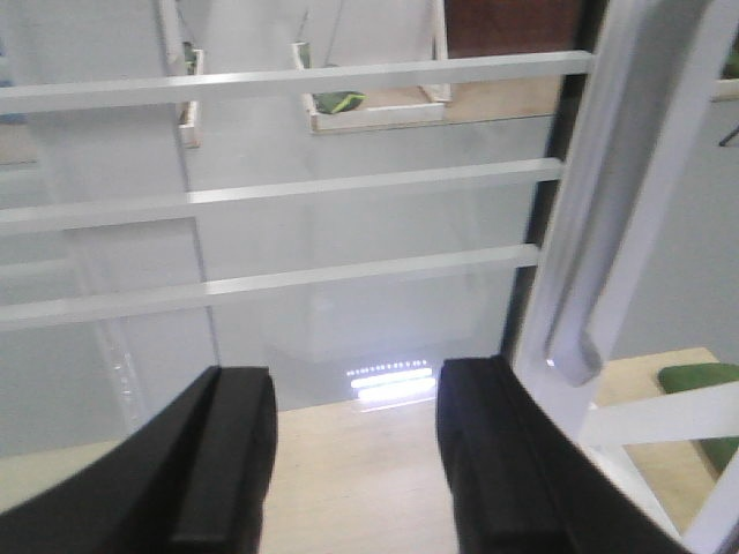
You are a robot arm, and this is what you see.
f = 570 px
Q: So how far is the point at (266,72) from the point at (183,308)? Measure in centimetres.
A: About 15.9 cm.
Q: Say the depth of the point at (266,72). Measure in centimetres.
A: About 29.2 cm.
Q: Based on this photo, what's the distance between the point at (632,186) and the point at (584,507)? Measure in centimetres.
A: About 34.7 cm.
Q: Check if the point at (584,507) is closer to camera than the point at (183,308).
A: Yep.
Q: Need the closer of the point at (573,478) and the point at (465,191) to the camera.
A: The point at (573,478).
Q: Give the depth of the point at (632,186) relative to the camera. Measure in centimetres.
A: About 37.9 cm.
Q: Give the depth of the point at (28,249) relative to the camera. Measure in centimetres.
A: About 33.4 cm.
